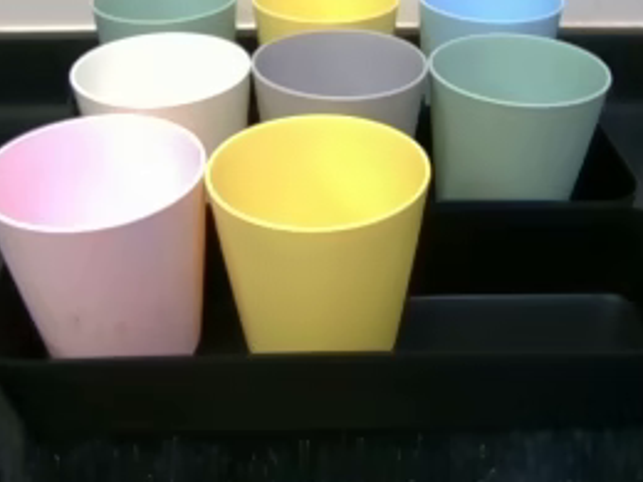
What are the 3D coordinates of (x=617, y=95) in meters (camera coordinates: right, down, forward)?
(0.183, -0.091, 0.490)

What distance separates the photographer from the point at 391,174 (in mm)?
291

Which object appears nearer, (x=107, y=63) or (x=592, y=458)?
(x=592, y=458)

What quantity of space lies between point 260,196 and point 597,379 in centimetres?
13.4

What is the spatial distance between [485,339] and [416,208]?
0.09 meters

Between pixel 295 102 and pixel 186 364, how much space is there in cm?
11.4

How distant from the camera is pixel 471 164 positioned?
1.088 ft

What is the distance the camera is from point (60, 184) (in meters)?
0.29

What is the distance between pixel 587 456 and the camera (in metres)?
0.28

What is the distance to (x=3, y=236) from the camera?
0.25 meters

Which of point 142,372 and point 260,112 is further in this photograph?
point 260,112

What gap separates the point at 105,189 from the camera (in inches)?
11.86

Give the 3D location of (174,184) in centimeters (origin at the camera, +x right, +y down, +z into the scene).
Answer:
(-5.4, -2.1, 29.4)

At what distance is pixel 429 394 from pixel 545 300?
0.10 m

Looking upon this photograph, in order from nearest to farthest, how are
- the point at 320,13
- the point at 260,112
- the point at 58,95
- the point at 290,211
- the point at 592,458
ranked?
the point at 592,458 → the point at 290,211 → the point at 260,112 → the point at 320,13 → the point at 58,95

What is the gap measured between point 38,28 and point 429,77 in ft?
0.86

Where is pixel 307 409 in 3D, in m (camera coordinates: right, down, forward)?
(-0.004, 0.057, 0.277)

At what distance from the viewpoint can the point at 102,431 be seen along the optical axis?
28.4 cm

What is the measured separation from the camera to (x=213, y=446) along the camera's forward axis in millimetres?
286

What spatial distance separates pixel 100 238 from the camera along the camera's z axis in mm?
239

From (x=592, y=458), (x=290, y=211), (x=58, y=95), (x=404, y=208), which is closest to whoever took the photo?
(x=404, y=208)

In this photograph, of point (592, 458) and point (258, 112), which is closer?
point (592, 458)

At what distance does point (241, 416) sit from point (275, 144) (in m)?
0.10
